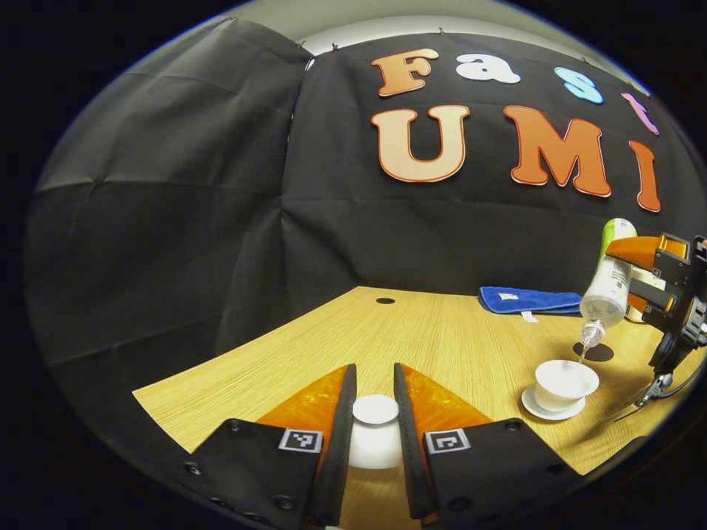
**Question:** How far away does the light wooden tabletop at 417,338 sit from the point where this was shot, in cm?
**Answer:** 42.4cm.

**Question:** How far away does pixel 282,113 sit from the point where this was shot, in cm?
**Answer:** 67.2cm.

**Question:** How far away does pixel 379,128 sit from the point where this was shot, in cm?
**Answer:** 69.1cm.

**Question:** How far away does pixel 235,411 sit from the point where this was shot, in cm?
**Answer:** 19.1cm.

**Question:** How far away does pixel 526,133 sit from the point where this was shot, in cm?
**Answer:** 46.3cm.

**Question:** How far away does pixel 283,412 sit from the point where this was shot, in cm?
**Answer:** 8.4cm.

